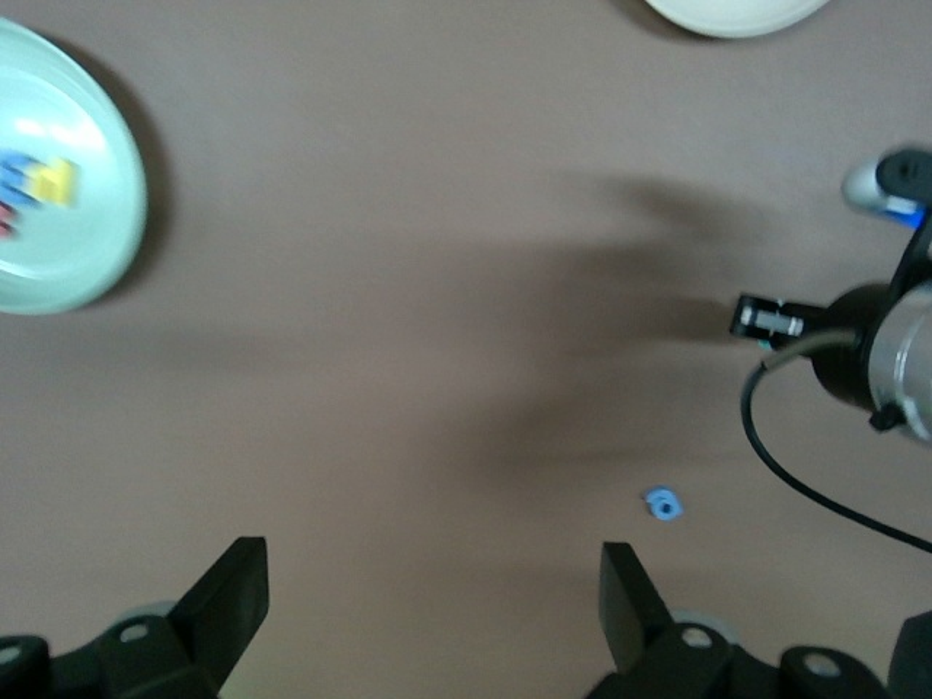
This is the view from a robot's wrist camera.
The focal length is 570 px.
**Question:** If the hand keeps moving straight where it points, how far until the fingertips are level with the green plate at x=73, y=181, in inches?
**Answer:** 10.4 in.

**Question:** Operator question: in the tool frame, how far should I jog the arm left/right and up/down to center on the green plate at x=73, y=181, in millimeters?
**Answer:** Left 283 mm, up 168 mm.

